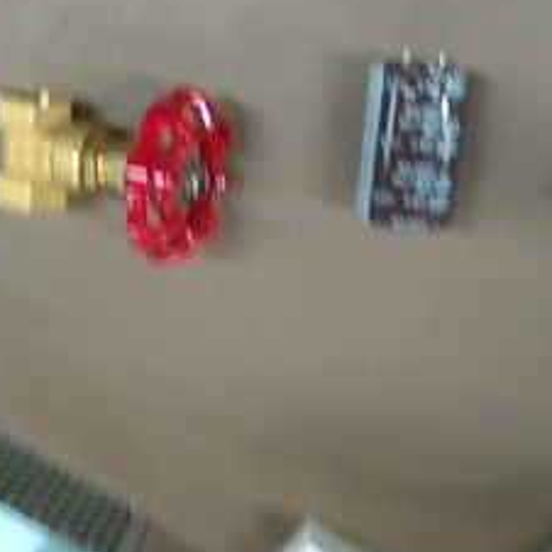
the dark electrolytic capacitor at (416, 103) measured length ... 48mm
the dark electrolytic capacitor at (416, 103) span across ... 26mm
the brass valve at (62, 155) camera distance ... 286mm
